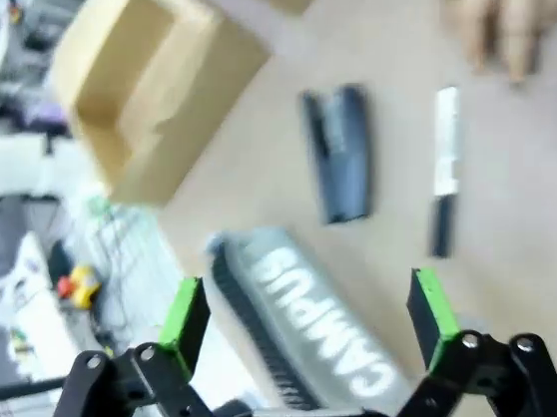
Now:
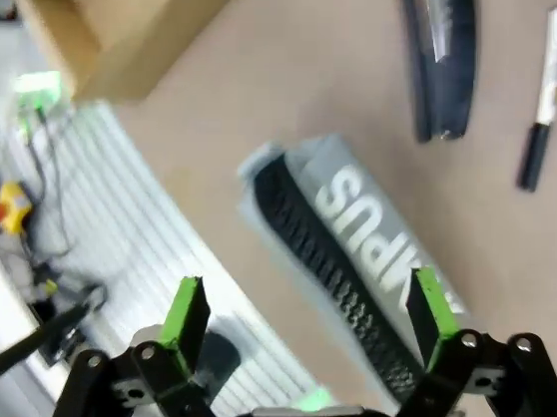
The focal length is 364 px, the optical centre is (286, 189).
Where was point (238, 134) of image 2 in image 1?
[223, 228]
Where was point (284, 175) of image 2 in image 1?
[227, 252]
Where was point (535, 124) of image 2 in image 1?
[436, 197]
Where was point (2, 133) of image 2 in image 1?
[79, 227]
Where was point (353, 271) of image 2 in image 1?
[263, 319]
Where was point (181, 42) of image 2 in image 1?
[185, 162]
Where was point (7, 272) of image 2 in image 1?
[74, 336]
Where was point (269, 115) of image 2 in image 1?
[242, 214]
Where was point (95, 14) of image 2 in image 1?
[136, 139]
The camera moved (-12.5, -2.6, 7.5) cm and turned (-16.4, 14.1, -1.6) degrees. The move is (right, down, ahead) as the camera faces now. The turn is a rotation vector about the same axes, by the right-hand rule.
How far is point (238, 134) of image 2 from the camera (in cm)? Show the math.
Match in image 1: (223, 228)
Lens distortion: small
Corrected for the turn = (223, 228) rotated by (16.4, -14.1, 1.6) degrees = (123, 118)
Parallax in x = 123 - 238 = -115 px
Pixels from centre = 123 - 286 = -163 px
Depth = (focal length * move right - pixels from centre * move ahead) / parallax = (364 * (-12.5) - (-163) * 7.5) / (-115) = (-4550 - (-1222.5)) / (-115) = -3327.5 / (-115) = 28.9 cm
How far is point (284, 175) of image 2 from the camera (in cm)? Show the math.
Match in image 1: (227, 252)
Lens distortion: small
Corrected for the turn = (227, 252) rotated by (16.4, -14.1, 1.6) degrees = (129, 144)
Parallax in x = 129 - 284 = -155 px
Pixels from centre = 129 - 286 = -157 px
Depth = (focal length * move right - pixels from centre * move ahead) / parallax = (364 * (-12.5) - (-157) * 7.5) / (-155) = (-4550 - (-1177.5)) / (-155) = -3372.5 / (-155) = 21.8 cm
